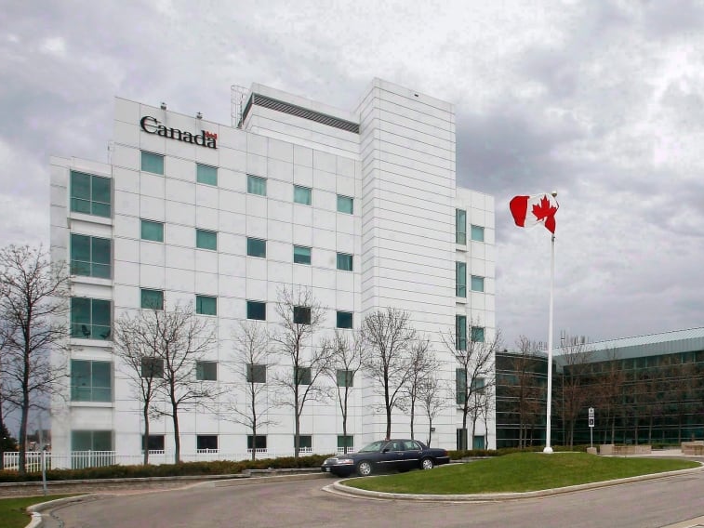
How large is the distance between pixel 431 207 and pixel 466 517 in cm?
4060

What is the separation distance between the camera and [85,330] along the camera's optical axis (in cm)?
4173

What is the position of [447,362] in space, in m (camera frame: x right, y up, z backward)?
(7.31, -7.49, -54.84)

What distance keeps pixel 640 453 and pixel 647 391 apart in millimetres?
16300

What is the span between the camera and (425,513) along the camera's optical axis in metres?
17.4

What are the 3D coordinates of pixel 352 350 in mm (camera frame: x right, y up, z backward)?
(1, -6110, -50532)

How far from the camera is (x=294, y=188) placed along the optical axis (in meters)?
50.8

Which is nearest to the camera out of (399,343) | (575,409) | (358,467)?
(358,467)

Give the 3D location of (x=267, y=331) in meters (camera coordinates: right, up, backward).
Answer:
(-5.66, -4.51, -48.09)

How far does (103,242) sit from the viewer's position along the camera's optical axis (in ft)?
141

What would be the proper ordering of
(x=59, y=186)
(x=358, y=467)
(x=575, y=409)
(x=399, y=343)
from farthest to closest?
(x=575, y=409)
(x=399, y=343)
(x=59, y=186)
(x=358, y=467)

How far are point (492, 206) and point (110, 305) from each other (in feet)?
108

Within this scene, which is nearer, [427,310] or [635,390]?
[427,310]

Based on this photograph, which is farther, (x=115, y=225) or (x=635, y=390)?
(x=635, y=390)

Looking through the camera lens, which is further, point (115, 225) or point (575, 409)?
point (575, 409)

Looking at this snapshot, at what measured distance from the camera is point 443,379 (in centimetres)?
5434

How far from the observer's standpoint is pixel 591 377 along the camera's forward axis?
240 feet

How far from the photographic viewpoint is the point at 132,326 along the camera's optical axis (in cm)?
4121

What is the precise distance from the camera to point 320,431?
49.4 m

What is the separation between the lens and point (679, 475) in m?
24.7

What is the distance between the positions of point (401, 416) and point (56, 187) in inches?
1086

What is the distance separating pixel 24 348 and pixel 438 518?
2369 centimetres

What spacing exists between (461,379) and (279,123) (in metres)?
24.1
